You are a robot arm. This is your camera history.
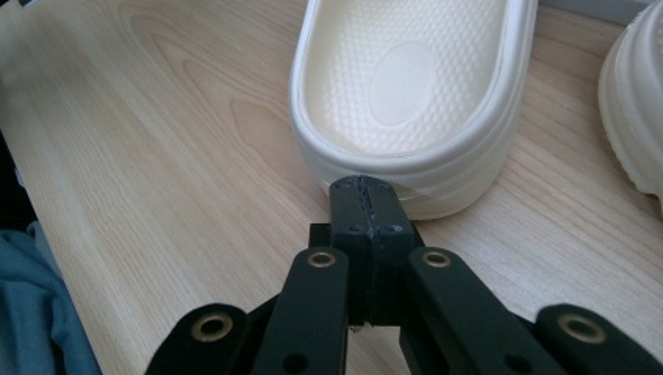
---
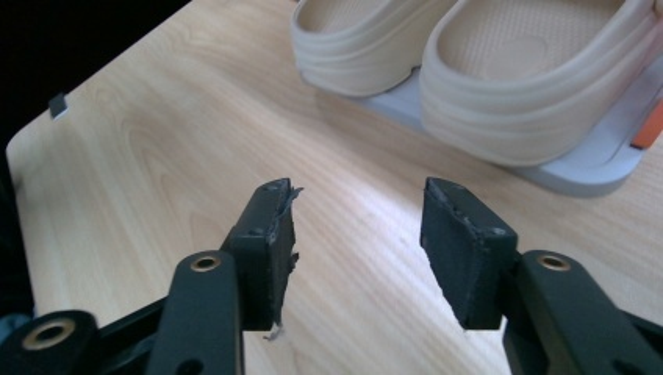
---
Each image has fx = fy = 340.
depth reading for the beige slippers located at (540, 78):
136 millimeters.
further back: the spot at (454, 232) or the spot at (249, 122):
The spot at (249, 122).
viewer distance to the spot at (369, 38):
201 millimeters.
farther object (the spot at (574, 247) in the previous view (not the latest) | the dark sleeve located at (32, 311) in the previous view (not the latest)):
The dark sleeve located at (32, 311) in the previous view (not the latest).
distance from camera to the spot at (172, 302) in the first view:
152 millimeters.
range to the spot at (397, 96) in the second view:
230 millimeters.
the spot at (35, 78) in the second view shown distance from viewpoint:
435 millimeters.
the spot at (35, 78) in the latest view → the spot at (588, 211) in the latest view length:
594 millimeters.
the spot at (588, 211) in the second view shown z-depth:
164 millimeters.
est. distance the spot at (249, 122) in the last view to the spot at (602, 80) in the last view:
229 millimeters.
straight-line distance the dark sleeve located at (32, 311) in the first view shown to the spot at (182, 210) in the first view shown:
90 millimeters.
